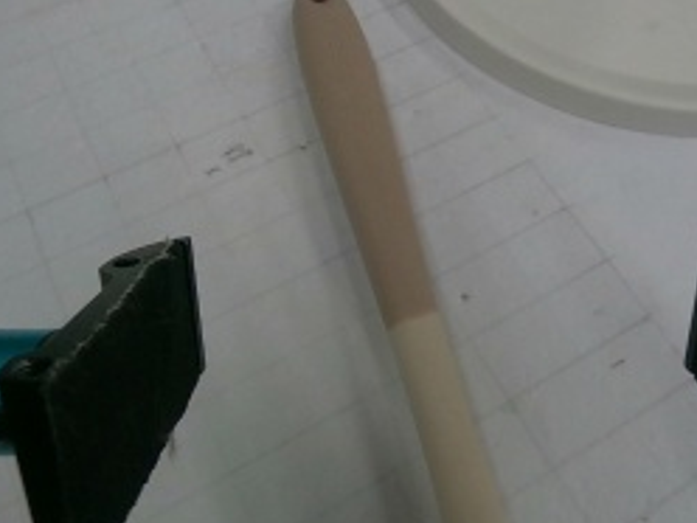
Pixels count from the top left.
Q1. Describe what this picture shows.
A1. A two-toned wooden handle, brown at one end and paler at the other, lies on a white surface with grid lines, with part of a round whitish object at the top right and dark gripper fingers at the sides.

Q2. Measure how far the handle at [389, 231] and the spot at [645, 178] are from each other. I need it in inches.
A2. 3.4

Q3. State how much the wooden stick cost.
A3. Can't tell from the photo.

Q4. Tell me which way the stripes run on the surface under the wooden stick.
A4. The surface isn't striped; it is whitish with a grid of thin lines.

